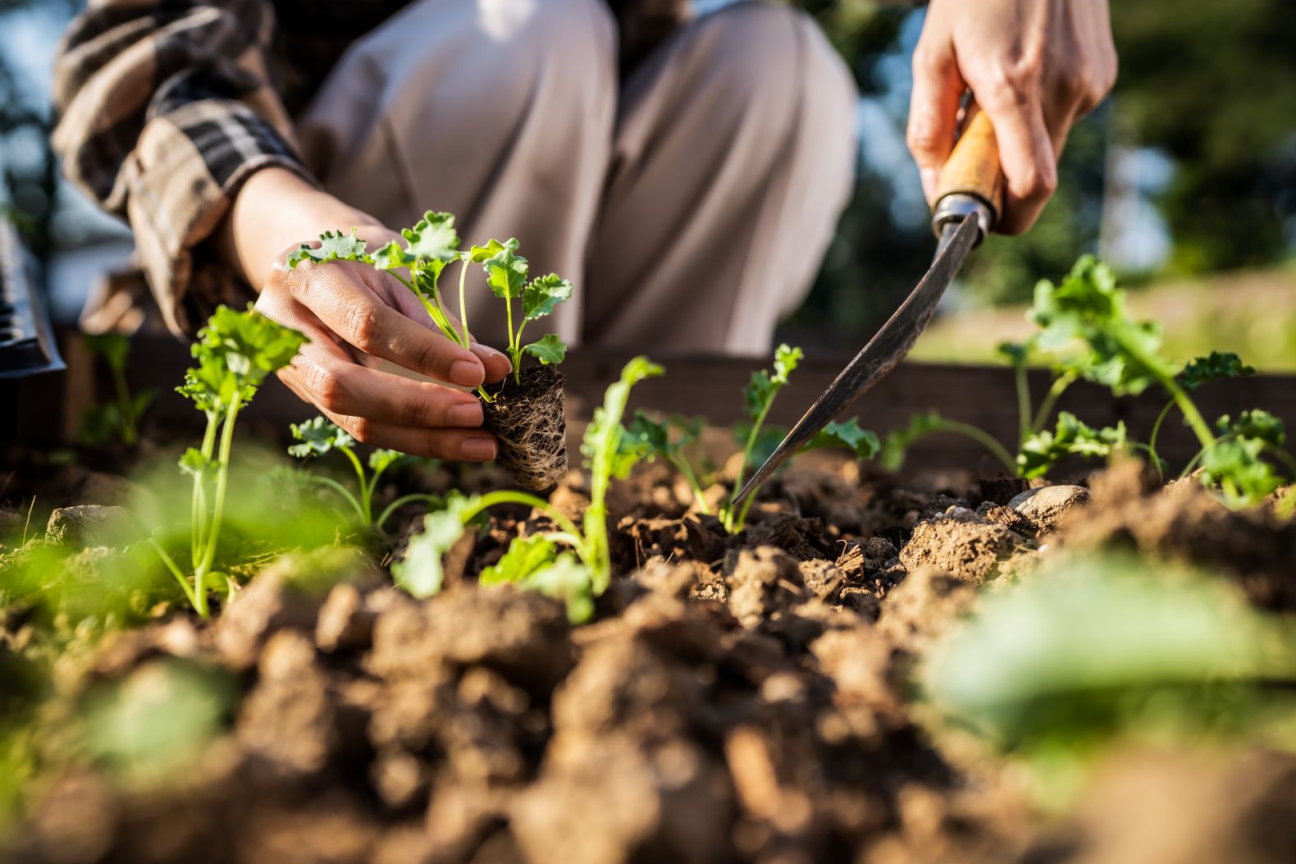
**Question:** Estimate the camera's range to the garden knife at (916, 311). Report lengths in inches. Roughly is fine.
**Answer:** Approximately 19 in

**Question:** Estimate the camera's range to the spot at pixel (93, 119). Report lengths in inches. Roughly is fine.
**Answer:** Approximately 28 in

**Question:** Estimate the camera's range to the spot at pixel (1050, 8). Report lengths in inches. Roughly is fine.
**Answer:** Approximately 22 in

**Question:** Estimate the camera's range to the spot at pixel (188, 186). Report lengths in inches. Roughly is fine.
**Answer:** Approximately 24 in

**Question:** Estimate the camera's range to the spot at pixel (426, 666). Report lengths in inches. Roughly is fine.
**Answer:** Approximately 12 in

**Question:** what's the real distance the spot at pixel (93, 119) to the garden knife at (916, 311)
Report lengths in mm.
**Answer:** Approximately 498 mm

